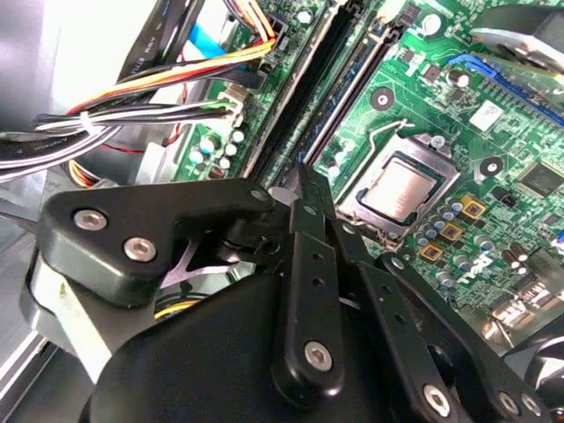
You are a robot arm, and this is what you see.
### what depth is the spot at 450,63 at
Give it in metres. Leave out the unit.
0.156

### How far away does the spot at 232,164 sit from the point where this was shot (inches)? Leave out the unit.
7.8

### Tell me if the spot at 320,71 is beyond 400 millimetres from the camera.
no

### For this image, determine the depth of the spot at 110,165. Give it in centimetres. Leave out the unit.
22.5

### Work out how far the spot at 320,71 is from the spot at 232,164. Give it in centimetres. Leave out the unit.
6.8

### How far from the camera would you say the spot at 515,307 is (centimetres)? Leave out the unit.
24.0

